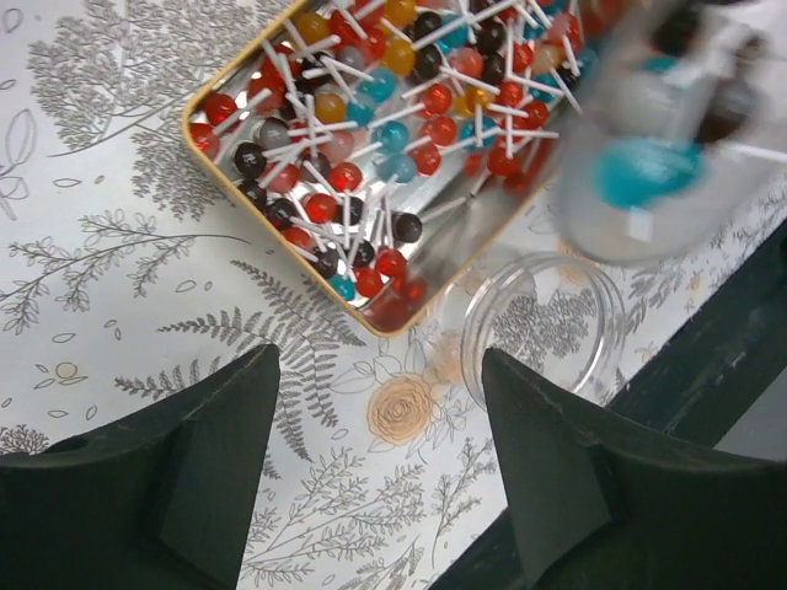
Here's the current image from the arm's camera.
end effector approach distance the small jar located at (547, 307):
4.0 in
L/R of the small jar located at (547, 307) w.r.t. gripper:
right
